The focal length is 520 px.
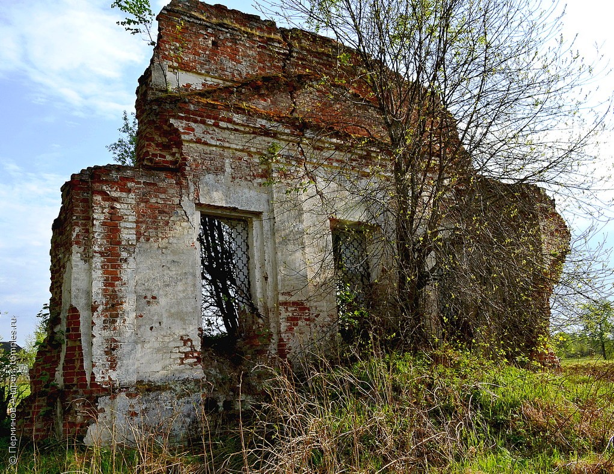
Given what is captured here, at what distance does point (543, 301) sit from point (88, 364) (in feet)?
19.4

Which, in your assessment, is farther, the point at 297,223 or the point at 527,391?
the point at 297,223

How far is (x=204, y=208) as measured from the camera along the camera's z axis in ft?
22.8

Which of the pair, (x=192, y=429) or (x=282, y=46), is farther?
(x=282, y=46)

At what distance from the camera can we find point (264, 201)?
7391 mm

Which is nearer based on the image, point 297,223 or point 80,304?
point 80,304

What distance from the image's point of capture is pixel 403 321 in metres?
6.96

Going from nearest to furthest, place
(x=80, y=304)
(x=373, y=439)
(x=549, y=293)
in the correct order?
(x=373, y=439) < (x=80, y=304) < (x=549, y=293)

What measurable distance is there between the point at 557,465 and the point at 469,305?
2.71 meters

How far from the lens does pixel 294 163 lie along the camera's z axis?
7789 millimetres

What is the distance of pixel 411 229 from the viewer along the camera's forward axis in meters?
7.13

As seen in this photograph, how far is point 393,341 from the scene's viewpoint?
22.9 ft

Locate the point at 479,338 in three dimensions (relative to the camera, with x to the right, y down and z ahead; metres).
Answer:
(2.34, 1.38, 7.04)

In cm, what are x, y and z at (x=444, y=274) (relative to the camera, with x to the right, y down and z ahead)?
(184, 50, 697)

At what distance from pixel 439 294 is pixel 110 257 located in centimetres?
442

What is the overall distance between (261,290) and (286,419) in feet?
7.43

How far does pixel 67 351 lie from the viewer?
5.68m

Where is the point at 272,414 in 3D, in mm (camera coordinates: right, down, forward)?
(-371, 1891, 5535)

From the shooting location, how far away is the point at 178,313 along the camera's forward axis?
6.34 meters

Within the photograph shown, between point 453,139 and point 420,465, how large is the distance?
15.9 ft

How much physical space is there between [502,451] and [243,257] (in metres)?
4.02

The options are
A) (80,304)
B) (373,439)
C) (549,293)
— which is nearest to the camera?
(373,439)

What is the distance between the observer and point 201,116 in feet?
23.0
